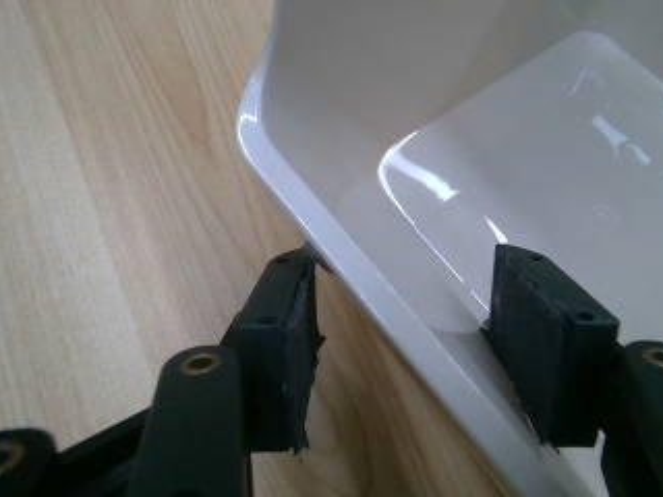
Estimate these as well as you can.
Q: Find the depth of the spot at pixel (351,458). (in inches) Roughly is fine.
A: 5 inches
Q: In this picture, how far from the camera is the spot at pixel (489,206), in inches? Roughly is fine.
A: 6 inches
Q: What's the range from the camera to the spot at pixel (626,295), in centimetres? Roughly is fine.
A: 13 centimetres
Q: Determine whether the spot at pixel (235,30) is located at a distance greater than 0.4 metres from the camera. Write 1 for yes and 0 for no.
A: 0
